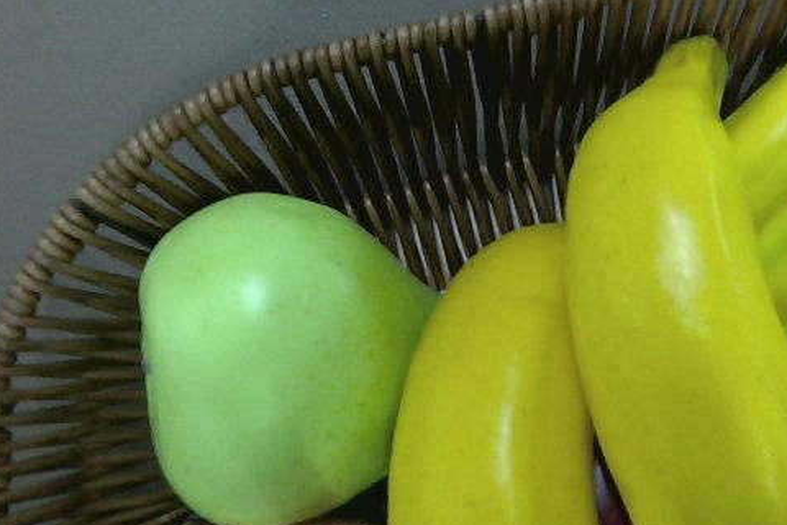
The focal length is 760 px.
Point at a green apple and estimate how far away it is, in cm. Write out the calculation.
Position in the image: (282, 320)
Edge pixels: (219, 523), (313, 202)
Apparent span = sqrt((313 - 219)^2 + (523 - 202)^2) = 334 px
Real span ≈ 7.2 cm
Depth = focal length * real span / apparent span = 760 * 7.2 / 334 = 16.4 cm
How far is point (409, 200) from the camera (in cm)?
21.3
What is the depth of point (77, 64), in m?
0.21
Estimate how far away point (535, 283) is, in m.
0.14
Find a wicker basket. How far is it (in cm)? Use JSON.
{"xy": [435, 128], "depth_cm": 20.1}
